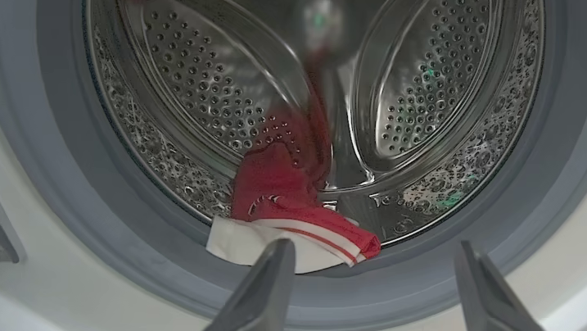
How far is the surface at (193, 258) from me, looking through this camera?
264 mm
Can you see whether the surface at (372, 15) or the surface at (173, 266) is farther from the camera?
The surface at (372, 15)
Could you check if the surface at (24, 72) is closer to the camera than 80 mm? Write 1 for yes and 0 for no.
0
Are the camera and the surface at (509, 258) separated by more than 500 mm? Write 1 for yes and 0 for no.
0
